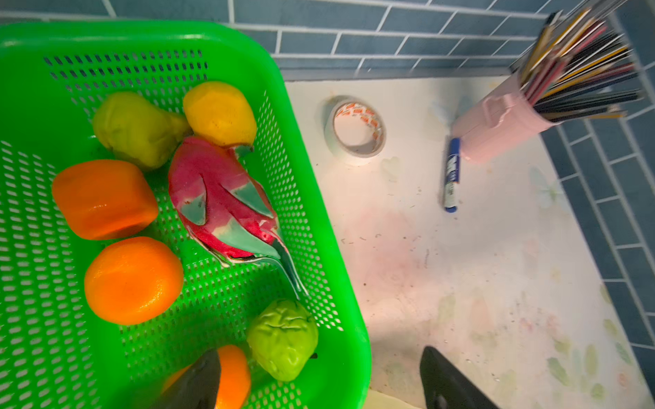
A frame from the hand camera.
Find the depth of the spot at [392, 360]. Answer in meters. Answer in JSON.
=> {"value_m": 0.300}
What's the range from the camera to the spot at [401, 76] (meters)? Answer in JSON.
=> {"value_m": 0.469}
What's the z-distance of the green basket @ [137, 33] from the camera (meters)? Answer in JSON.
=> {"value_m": 0.219}
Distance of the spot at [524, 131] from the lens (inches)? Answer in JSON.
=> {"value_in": 14.3}
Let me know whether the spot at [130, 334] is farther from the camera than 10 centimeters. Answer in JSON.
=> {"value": true}
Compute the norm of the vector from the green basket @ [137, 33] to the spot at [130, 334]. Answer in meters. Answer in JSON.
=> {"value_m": 0.270}
